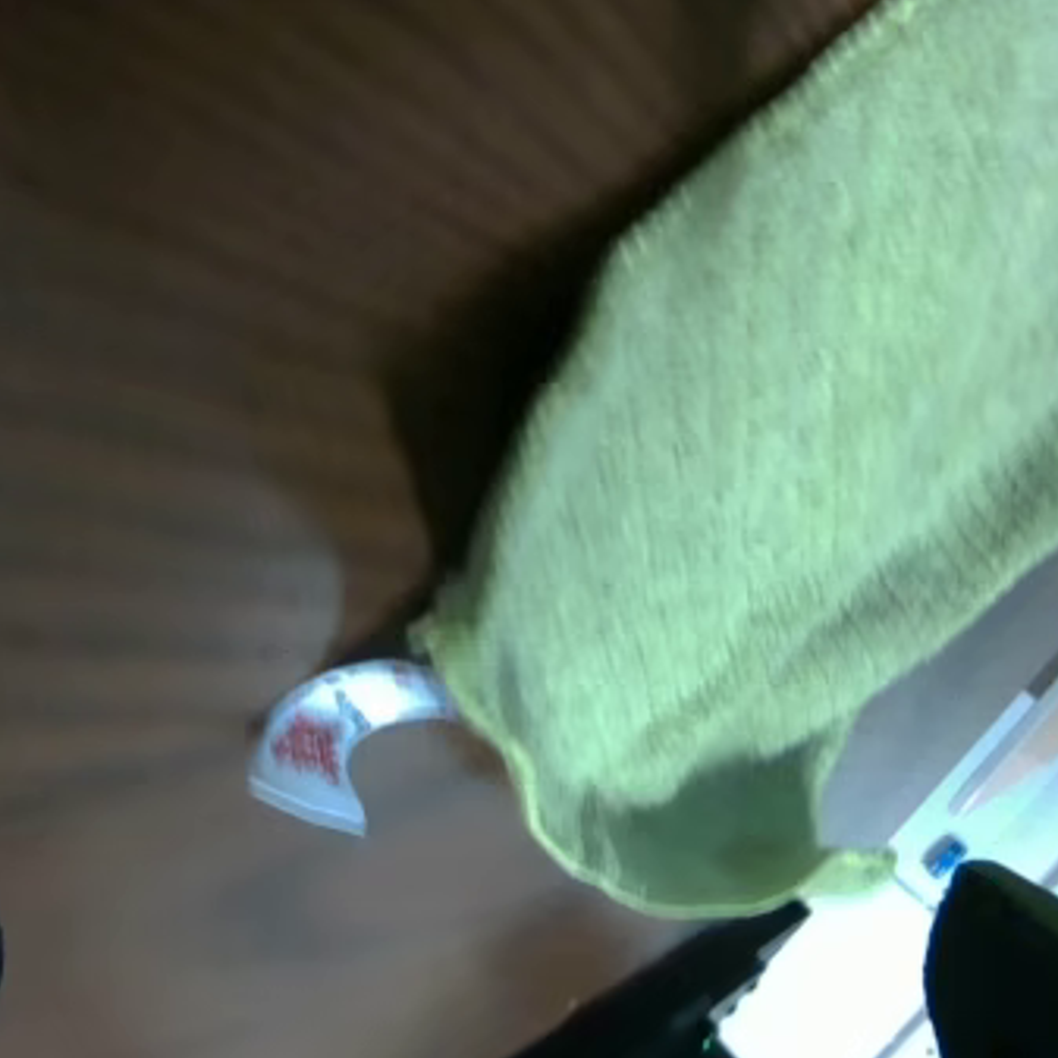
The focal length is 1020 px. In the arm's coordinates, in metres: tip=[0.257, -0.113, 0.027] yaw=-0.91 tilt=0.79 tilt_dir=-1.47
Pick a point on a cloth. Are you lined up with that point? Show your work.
Cloth: pixel (959, 290)
Going straight down, the gripper lands at: (201, 628)
Offset right in the picture ≈ 0.151 m
Offset up in the picture ≈ -0.014 m (measured in the arm's xy plane; from this camera angle, the point appears above the landing spot)
Picture right, in the arm's axes = (cos(yaw), sin(yaw)) = (cos(-0.91), sin(-0.91)) = (0.614, -0.790)
Picture up, in the arm's axes = (-sin(yaw), cos(yaw)) = (0.790, 0.614)
Move = offset right * picture right + offset up * picture up = 0.151 * (0.614, -0.790) + (-0.014) * (0.790, 0.614) = (0.082, -0.128) m
New position = tip + move = (0.257, -0.113) + (0.082, -0.128) = (0.339, -0.241) m
Distance to move = sqrt(0.082^2 + (-0.128)^2) = 0.152 m
Lined up (within 0.02 m)? 0.152 >= 0.02, so no
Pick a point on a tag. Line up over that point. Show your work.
Tag: pixel (365, 698)
Going straight down, the gripper lands at: (201, 628)
Offset right in the picture ≈ 0.021 m
Offset up in the picture ≈ -0.034 m
Picture right, in the arm's axes = (cos(yaw), sin(yaw)) = (cos(-0.91), sin(-0.91)) = (0.614, -0.790)
Picture up, in the arm's axes = (-sin(yaw), cos(yaw)) = (0.790, 0.614)
Move = offset right * picture right + offset up * picture up = 0.021 * (0.614, -0.790) + (-0.034) * (0.790, 0.614) = (-0.014, -0.037) m
New position = tip + move = (0.257, -0.113) + (-0.014, -0.037) = (0.243, -0.150) m
Distance to move = sqrt((-0.014)^2 + (-0.037)^2) = 0.040 m
Lined up before moving (within 0.02 m)? 0.040 >= 0.02, so no
